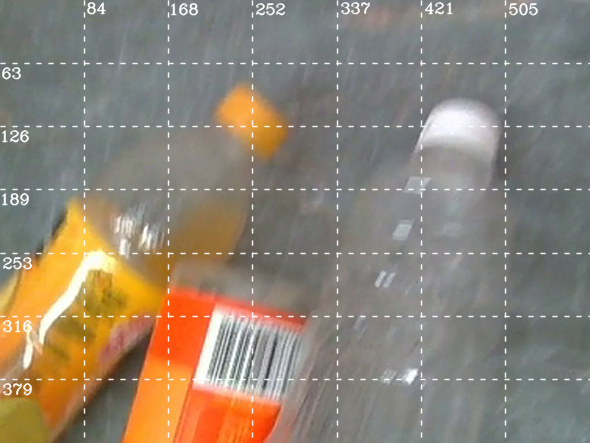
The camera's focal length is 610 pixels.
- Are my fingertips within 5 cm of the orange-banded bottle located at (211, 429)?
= No.
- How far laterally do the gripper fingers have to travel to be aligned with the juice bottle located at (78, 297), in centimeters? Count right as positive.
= -10.0
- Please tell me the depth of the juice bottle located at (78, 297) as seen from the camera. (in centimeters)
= 22.4
